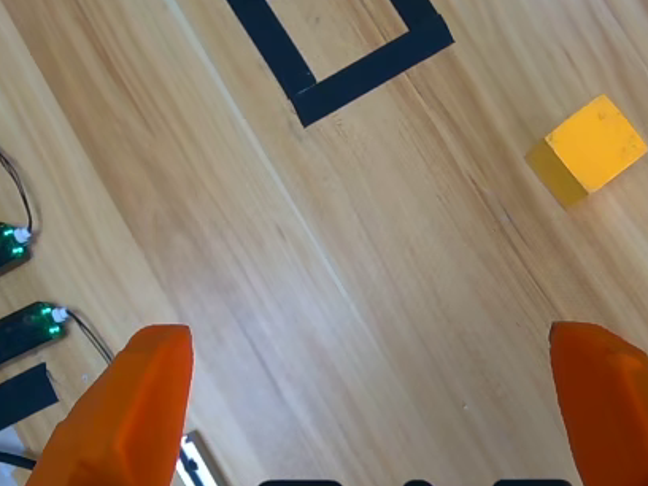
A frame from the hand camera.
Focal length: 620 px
Q1. In this picture, how far from the camera is the point at (x=281, y=378)?
A1. 35.3 centimetres.

Q2. Estimate how far from the lens the point at (x=313, y=226) is.
A2. 36.6 centimetres.

Q3. what is distance of the point at (x=267, y=24) to the camera
A3. 38.8 centimetres.

Q4. how far apart the point at (x=313, y=226) and the point at (x=267, y=24)
A4. 12.5 centimetres.

Q5. how far away is the point at (x=281, y=378) from the point at (x=550, y=286)
A5. 16.2 centimetres.

Q6. At what distance from the camera does the point at (x=351, y=202) appear?
A6. 36.7 centimetres.

